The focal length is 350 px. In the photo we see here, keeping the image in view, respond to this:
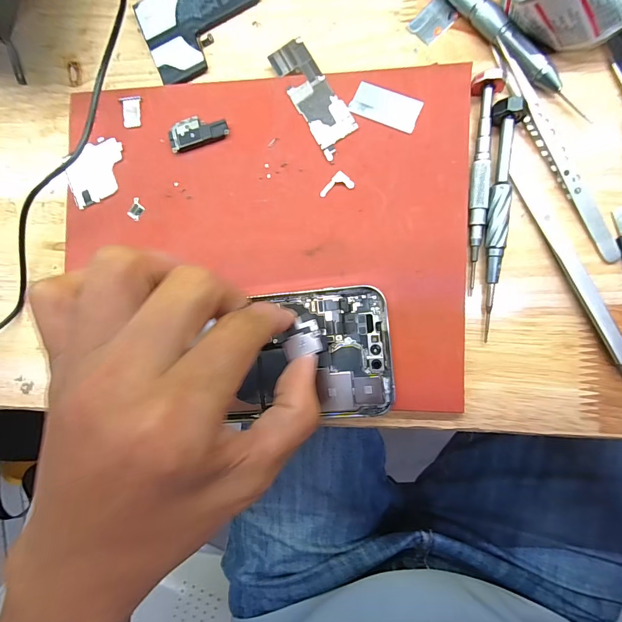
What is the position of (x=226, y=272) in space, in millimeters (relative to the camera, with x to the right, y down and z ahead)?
(-52, -23, 215)

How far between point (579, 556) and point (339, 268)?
1.212 ft

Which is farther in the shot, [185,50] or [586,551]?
[586,551]

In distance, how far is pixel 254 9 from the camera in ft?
0.720

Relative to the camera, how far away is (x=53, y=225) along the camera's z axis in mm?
239

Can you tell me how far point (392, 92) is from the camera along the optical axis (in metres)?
0.201

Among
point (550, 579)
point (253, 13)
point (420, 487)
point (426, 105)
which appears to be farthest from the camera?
point (420, 487)

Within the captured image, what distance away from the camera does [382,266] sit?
0.203m

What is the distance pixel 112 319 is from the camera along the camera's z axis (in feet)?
0.388

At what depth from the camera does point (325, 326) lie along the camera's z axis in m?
0.199

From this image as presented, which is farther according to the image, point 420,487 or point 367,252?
point 420,487

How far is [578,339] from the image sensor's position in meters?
0.195

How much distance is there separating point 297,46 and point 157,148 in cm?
10.4

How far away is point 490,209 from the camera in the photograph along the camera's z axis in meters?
0.194

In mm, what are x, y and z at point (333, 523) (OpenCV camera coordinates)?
(22, 205, 339)

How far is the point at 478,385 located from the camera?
20.3 cm

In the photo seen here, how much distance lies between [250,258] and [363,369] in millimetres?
93

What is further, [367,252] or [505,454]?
[505,454]

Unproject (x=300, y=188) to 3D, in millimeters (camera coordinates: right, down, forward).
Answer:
(-7, -73, 210)

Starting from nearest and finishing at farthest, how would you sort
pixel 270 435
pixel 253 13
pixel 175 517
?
pixel 175 517 → pixel 270 435 → pixel 253 13

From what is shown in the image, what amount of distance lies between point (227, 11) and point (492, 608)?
1.574ft

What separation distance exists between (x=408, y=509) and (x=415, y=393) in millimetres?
301

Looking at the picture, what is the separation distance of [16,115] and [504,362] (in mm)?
355
